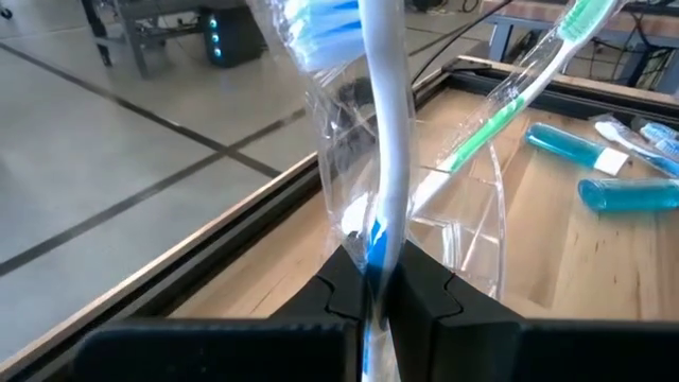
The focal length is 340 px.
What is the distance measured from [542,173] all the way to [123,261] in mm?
1377

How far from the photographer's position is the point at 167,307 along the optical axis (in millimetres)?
196

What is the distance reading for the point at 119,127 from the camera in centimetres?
206.0

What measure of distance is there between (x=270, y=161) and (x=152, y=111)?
1.03m

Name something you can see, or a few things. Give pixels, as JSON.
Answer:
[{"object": "wrapped toothbrush", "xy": [384, 159]}]

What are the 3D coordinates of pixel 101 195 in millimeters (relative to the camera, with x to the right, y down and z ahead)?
(-1088, 8, 1542)

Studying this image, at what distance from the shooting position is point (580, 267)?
235 mm

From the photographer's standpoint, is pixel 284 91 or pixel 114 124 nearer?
pixel 114 124

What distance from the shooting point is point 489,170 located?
324 mm

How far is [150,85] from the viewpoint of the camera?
257.1 centimetres

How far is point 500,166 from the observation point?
33.5 centimetres

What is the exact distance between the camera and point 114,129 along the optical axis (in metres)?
2.04

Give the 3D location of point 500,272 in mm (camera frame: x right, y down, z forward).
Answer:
(106, 52, 229)

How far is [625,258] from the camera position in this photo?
24.3 centimetres

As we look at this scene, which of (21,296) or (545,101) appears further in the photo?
(21,296)

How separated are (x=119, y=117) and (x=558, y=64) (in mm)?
2530

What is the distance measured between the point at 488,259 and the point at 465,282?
0.607 feet

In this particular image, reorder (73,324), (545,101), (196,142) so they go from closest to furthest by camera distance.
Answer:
(73,324) → (545,101) → (196,142)
